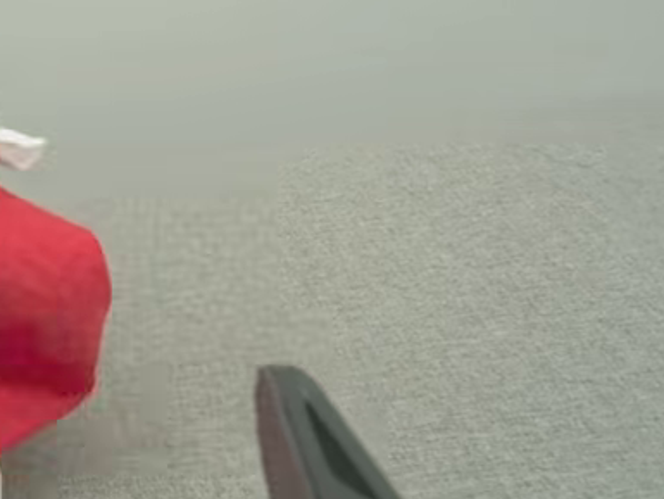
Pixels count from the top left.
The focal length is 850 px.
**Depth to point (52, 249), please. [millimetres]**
It's roughly 194 mm from the lens.

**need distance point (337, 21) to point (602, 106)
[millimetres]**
They're about 282 mm apart.

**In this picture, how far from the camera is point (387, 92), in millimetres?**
About 765 mm.

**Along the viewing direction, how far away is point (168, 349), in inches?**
Close to 11.5 in.

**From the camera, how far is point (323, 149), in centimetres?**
Maybe 45.8 cm.

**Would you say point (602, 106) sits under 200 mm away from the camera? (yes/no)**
no

